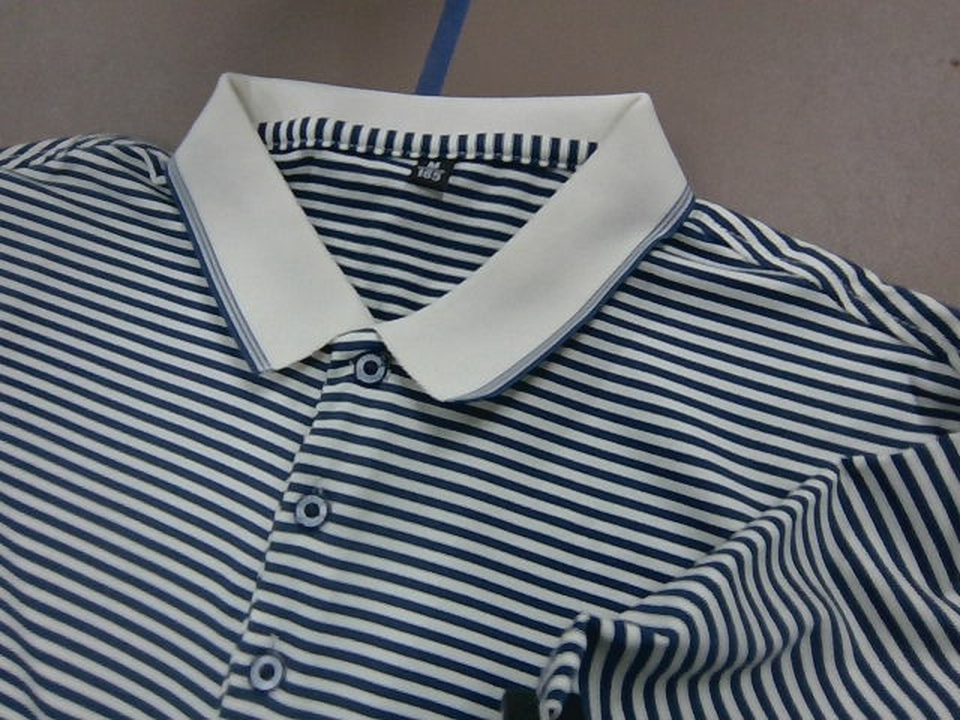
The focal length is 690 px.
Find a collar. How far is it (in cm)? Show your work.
Pixel: (288, 300)
Endpoints: (191, 230), (645, 251)
Apparent size = sqrt((645 - 191)**2 + (251 - 230)**2) = 454 px
Physical size ~ 16.5 cm
Depth = focal length * physical size / apparent size = 690 * 16.5 / 454 = 25.1 cm
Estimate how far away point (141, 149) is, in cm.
27.1
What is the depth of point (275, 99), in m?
0.27
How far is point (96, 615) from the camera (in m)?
0.22
